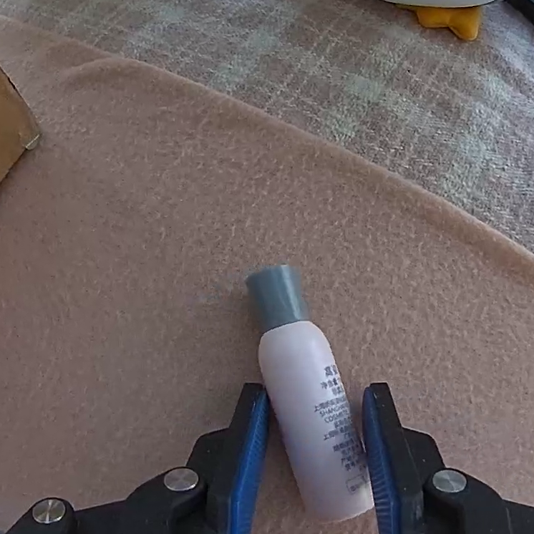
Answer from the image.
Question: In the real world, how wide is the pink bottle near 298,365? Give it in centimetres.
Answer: about 1.9 centimetres

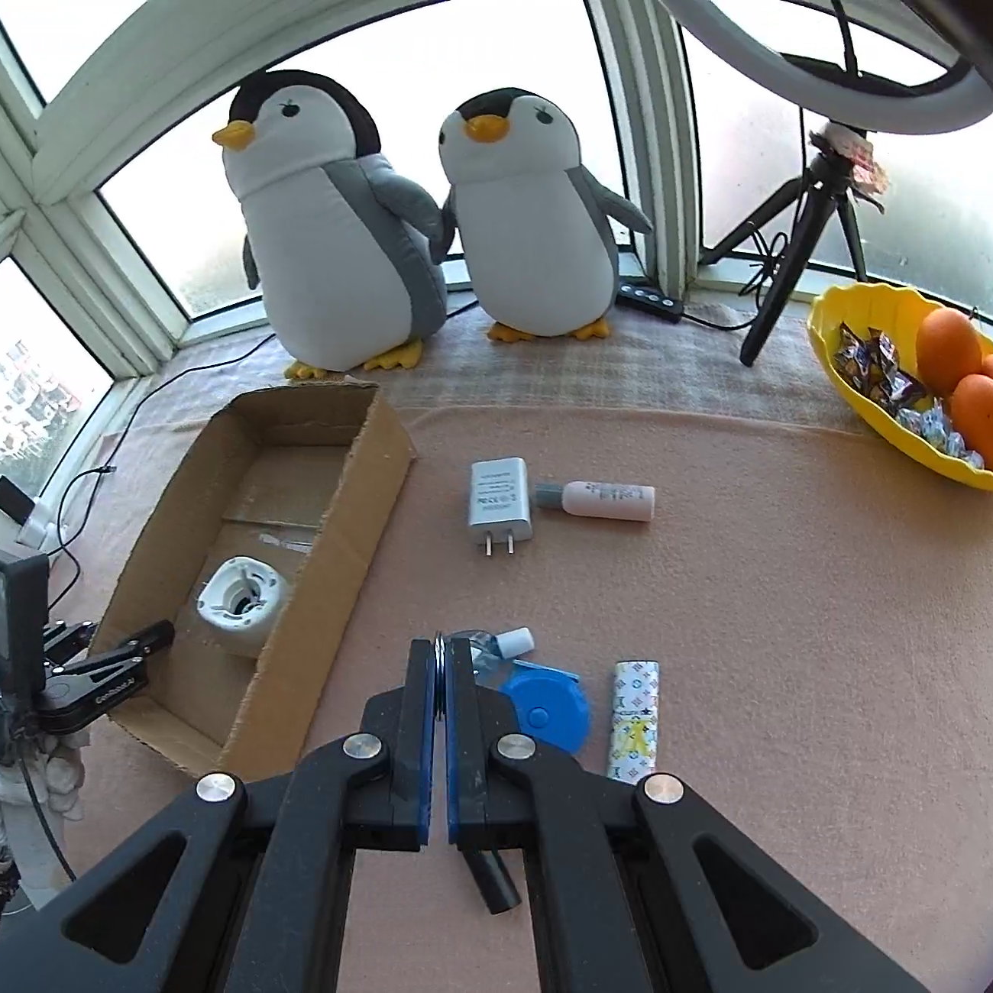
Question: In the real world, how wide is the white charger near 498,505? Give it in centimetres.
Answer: about 3.6 centimetres

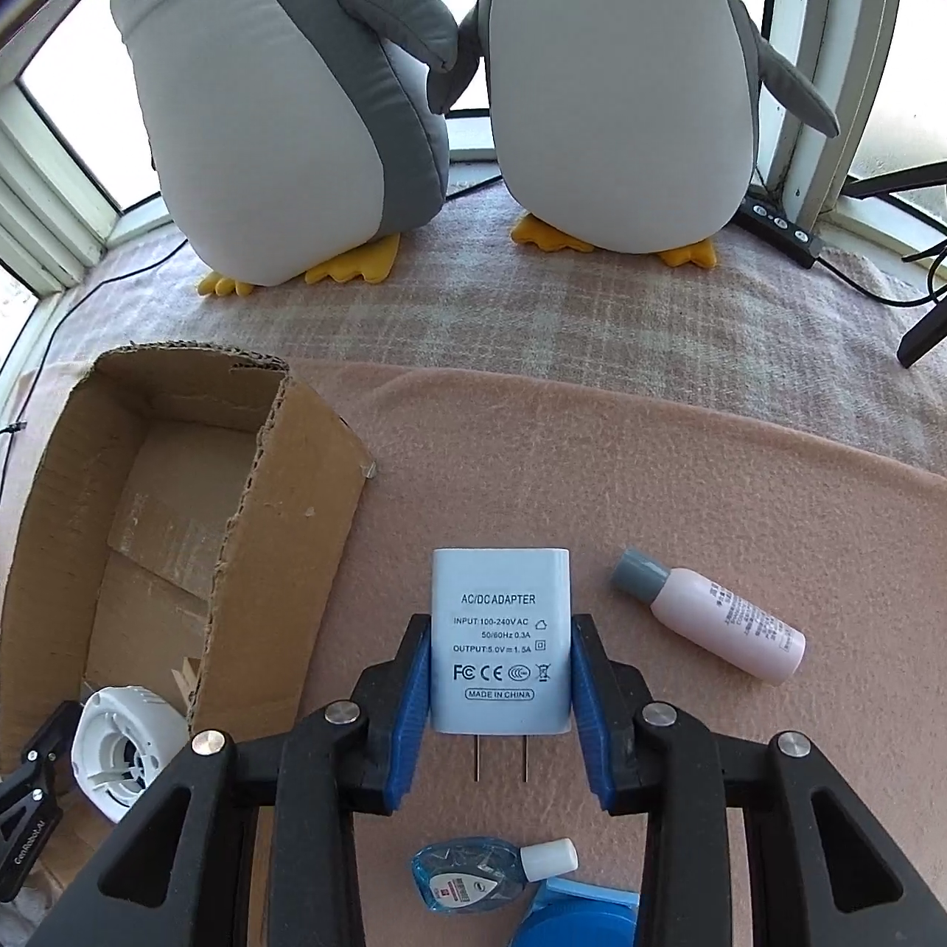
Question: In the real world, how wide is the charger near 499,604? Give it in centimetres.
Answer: about 3.3 centimetres

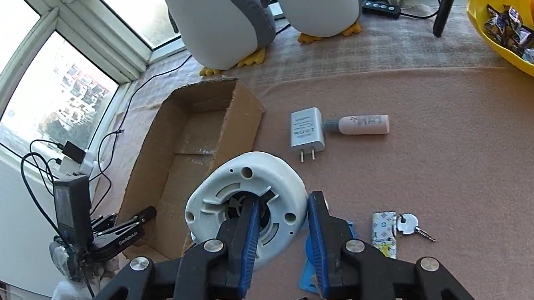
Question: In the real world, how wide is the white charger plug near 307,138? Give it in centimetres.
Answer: about 3.7 centimetres

